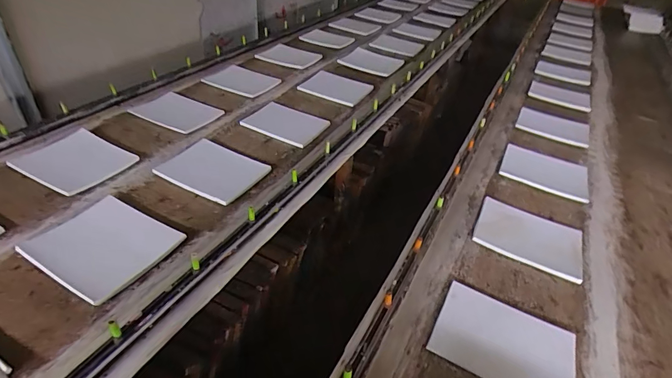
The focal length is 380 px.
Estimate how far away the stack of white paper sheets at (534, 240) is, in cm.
106.7
